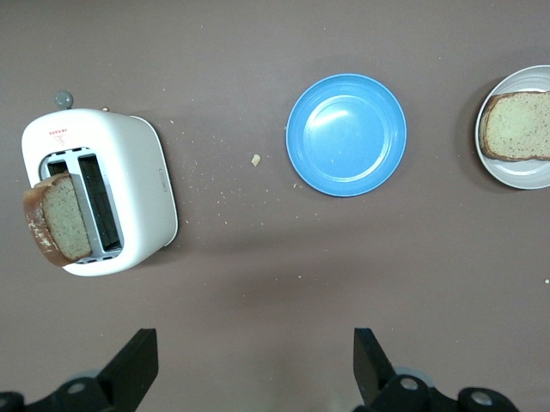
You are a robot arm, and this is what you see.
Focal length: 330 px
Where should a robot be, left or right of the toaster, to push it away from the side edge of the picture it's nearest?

Left.

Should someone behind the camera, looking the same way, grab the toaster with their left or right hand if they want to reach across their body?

Right.

